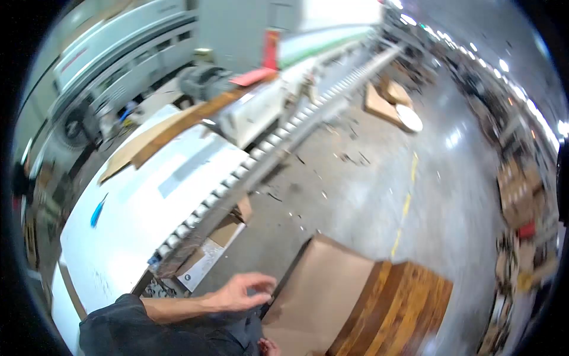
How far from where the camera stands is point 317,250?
1.205 meters

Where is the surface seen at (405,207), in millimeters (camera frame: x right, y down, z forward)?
(1156, 292, 1608)

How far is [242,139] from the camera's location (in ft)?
2.906

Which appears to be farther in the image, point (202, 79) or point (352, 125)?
point (352, 125)

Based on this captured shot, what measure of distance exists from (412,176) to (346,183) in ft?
2.986

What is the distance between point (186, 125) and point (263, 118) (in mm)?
459

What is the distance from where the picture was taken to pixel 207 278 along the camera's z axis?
1.091 meters

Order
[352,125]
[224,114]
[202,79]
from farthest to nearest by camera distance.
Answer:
[352,125], [202,79], [224,114]

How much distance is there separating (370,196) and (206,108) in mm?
1514

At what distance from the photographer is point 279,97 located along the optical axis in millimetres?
1026

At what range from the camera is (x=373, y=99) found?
232.8 centimetres

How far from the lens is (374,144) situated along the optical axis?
198.8 cm

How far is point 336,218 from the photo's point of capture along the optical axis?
1.460 meters

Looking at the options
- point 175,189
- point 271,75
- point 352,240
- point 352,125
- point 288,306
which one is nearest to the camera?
point 175,189

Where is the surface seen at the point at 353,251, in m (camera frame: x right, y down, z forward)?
(0.451, 0.533, 1.234)

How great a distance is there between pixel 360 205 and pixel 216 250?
47.98 inches

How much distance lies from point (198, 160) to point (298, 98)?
2.826ft

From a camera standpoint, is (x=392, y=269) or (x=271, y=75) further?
(x=392, y=269)

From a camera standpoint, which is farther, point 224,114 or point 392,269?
point 392,269

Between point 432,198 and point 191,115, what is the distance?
2.379m

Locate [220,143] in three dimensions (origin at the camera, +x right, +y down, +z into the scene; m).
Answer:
(-0.312, -0.156, 0.741)

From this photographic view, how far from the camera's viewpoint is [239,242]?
1235 millimetres

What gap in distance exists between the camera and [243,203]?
3.575ft
